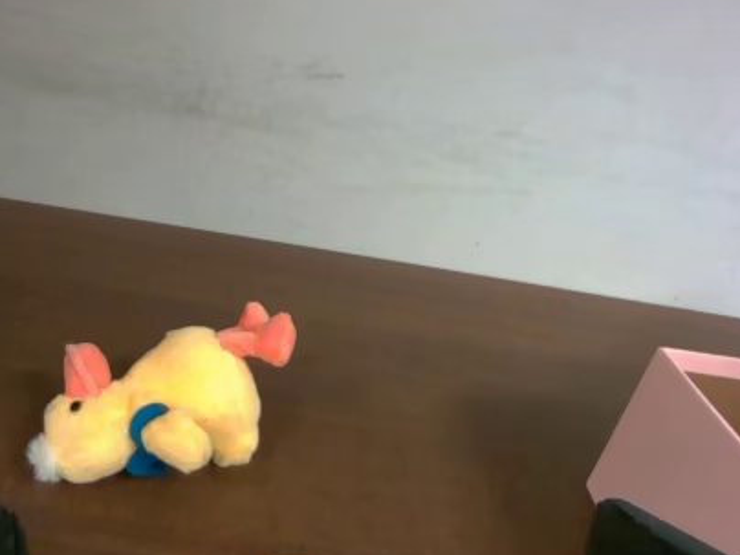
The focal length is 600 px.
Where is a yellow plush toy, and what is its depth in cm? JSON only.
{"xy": [158, 420], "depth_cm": 30.0}
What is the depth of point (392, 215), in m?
0.594
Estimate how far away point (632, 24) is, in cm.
49.8
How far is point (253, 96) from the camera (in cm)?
54.8
